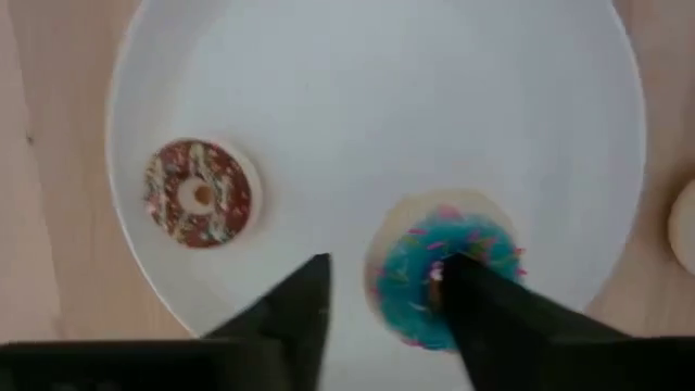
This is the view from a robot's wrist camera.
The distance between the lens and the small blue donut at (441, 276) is 98mm.
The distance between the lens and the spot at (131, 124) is 144mm.
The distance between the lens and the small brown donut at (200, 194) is 142mm.
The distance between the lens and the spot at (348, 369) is 158mm.
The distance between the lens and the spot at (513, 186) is 144mm.
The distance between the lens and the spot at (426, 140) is 140mm.
